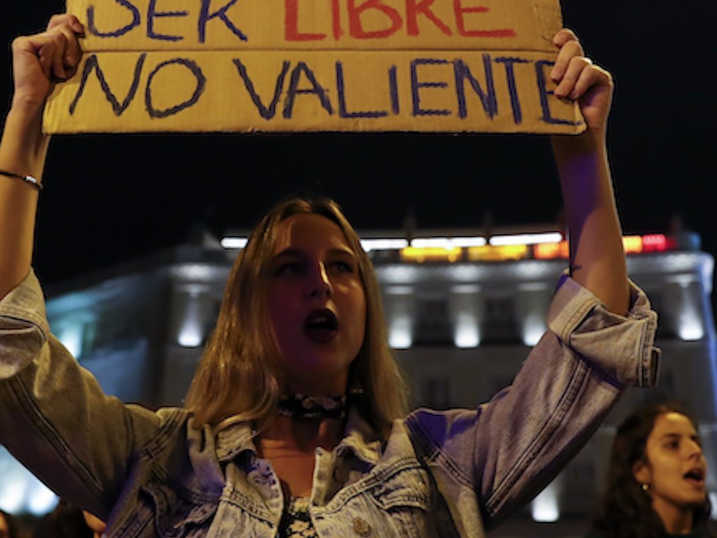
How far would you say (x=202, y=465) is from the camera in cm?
202

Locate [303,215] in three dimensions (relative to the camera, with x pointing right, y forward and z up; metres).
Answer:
(-0.13, 2.36, 0.13)

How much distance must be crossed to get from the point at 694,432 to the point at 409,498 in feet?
9.04

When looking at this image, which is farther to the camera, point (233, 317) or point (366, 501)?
point (233, 317)

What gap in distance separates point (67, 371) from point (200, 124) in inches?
25.2

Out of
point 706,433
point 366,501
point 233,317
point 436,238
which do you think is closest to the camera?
point 366,501

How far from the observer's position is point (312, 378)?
86.2 inches

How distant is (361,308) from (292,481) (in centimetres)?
42

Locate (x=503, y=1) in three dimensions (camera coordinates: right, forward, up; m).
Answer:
(0.36, 2.47, 0.66)

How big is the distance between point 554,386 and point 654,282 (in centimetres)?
3684

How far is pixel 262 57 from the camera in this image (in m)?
2.35

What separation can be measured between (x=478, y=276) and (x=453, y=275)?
905mm

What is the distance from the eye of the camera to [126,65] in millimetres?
2316

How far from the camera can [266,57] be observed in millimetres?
2353

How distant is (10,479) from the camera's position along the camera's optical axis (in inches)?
1500

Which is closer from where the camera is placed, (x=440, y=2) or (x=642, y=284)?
(x=440, y=2)

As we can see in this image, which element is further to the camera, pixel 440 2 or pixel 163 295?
pixel 163 295

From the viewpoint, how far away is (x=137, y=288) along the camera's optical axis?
1530 inches

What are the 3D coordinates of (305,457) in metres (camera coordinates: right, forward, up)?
(-0.11, 2.12, -0.39)

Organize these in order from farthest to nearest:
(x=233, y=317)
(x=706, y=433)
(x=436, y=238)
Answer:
(x=436, y=238), (x=706, y=433), (x=233, y=317)

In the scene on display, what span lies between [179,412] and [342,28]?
99 centimetres

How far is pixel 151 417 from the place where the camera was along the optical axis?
82.3 inches

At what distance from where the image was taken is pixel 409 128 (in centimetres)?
225
